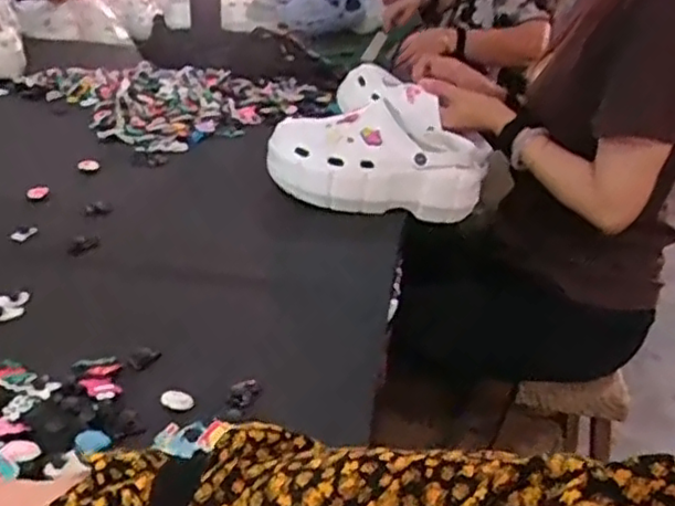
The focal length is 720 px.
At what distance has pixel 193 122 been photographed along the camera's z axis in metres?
1.185

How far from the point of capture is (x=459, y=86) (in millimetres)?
1145

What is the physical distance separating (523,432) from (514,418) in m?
0.034

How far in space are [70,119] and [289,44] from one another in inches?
20.36

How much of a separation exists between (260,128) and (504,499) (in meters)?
0.988

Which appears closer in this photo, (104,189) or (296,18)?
(104,189)

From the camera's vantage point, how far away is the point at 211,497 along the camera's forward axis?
308 millimetres

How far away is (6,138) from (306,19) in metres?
1.747

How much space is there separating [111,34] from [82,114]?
100.9cm

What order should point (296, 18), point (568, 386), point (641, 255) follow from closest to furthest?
1. point (641, 255)
2. point (568, 386)
3. point (296, 18)

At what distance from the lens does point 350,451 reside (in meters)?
0.329

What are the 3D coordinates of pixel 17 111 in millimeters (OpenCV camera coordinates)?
(-546, -242, 1228)

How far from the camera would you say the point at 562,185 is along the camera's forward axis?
1.026 m

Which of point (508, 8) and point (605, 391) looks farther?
point (508, 8)

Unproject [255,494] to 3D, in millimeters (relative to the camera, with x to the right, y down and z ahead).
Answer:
(-35, 104, 309)

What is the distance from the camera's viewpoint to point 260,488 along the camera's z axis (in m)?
0.311

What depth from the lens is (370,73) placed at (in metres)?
1.127

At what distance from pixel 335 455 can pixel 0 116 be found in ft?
3.470

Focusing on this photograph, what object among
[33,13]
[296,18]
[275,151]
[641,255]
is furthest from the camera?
[296,18]

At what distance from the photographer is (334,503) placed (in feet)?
0.997

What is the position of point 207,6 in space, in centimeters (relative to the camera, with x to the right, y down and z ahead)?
(-27.8, -52.6, 153.7)

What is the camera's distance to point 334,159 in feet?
2.906

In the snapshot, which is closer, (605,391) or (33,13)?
(605,391)
